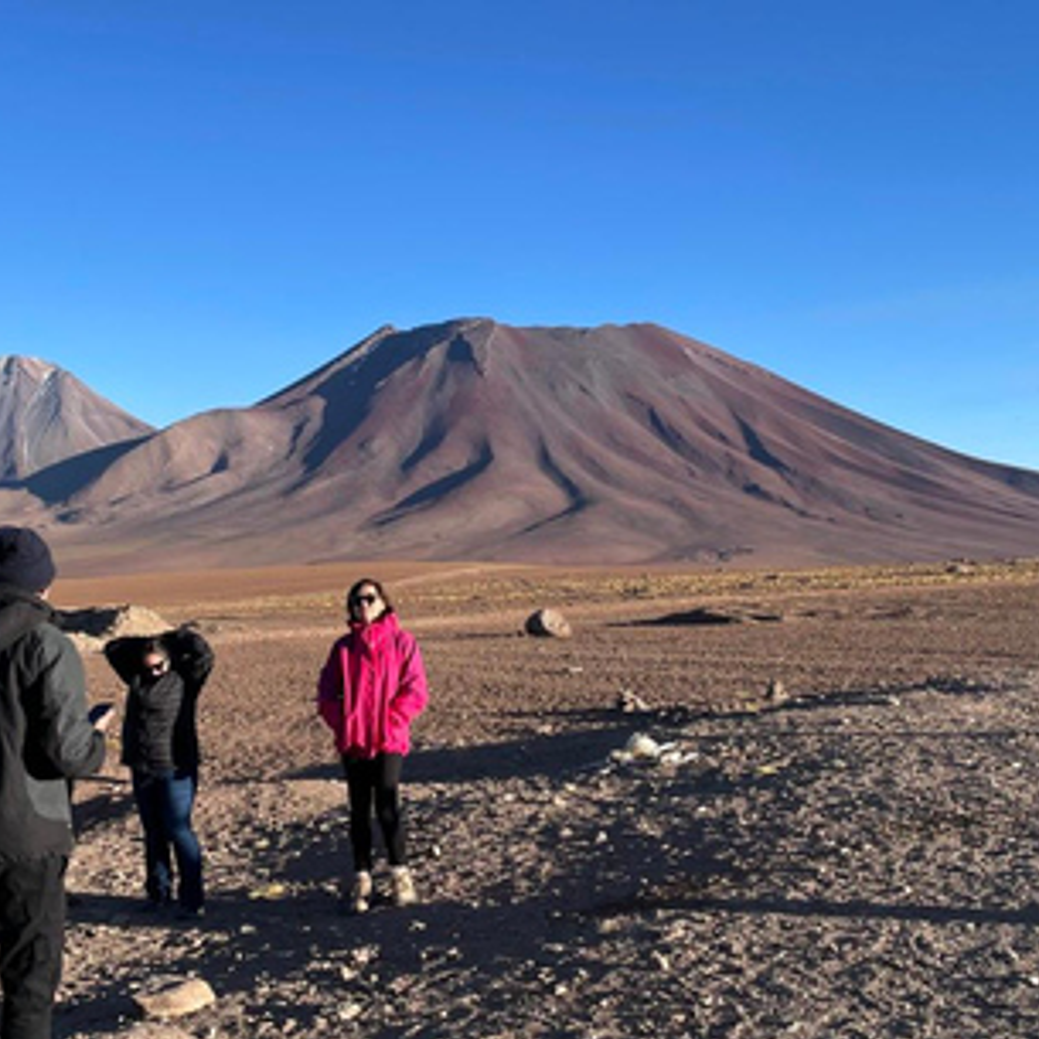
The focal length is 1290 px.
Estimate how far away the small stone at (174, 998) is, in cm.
508.2
